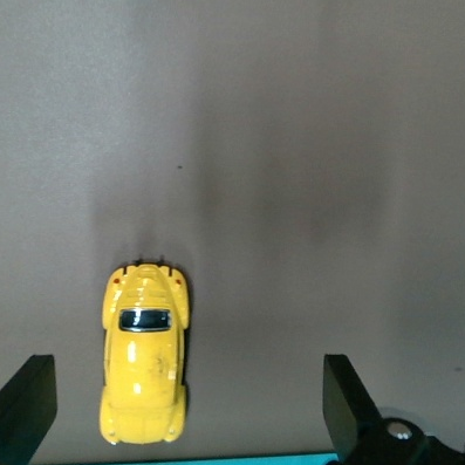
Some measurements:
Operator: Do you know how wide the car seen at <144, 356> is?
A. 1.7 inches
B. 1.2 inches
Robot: A. 1.7 inches
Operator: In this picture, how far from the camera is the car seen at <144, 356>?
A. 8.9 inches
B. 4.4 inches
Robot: A. 8.9 inches
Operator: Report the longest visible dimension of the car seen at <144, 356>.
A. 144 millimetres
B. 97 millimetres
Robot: B. 97 millimetres
